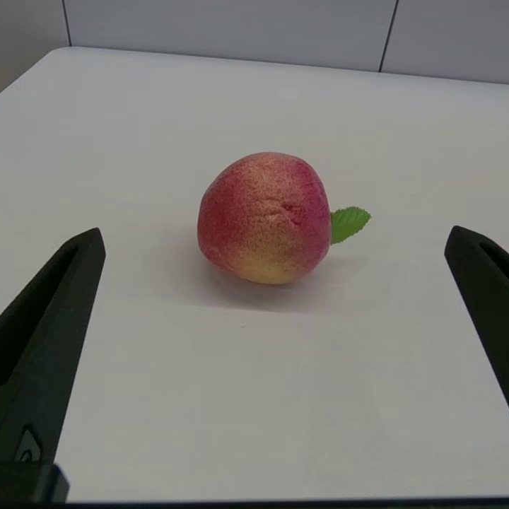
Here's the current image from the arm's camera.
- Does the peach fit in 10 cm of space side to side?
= yes
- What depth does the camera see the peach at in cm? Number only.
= 23.5
